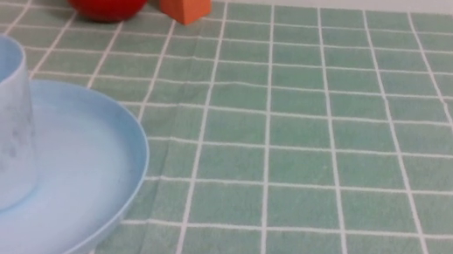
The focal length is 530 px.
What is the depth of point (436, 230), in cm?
34.2
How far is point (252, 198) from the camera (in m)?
0.348
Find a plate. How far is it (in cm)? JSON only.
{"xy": [92, 143], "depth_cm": 37.6}
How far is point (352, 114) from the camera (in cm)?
43.6
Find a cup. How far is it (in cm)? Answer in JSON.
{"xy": [18, 154], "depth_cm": 30.5}
